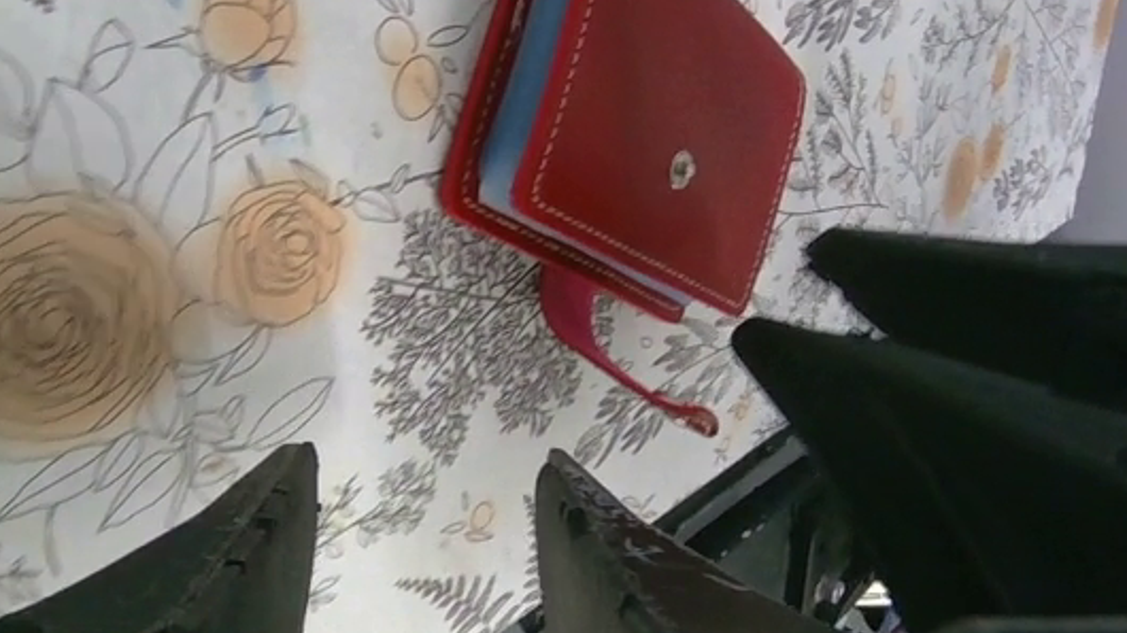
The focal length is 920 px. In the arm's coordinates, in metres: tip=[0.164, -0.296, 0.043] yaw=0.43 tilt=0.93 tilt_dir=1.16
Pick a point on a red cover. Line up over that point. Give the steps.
Red cover: at (677, 81)
Spot straight below the gripper: (293, 412)
Gap right in the image ≈ 0.090 m
Gap up in the image ≈ 0.059 m
Image right, in the arm's axes = (cos(yaw), sin(yaw)) = (cos(0.43), sin(0.43)) = (0.909, 0.417)
Image up, in the arm's axes = (-sin(yaw), cos(yaw)) = (-0.417, 0.909)
Move = gap right · image right + gap up · image up = 0.090 · (0.909, 0.417) + 0.059 · (-0.417, 0.909) = (0.057, 0.091) m
New position = tip + move = (0.164, -0.296) + (0.057, 0.091) = (0.221, -0.205) m
Length of the move = √(0.057² + 0.091²) = 0.107 m
Lined up already (within 0.02 m)? 0.107 ≥ 0.02, so no
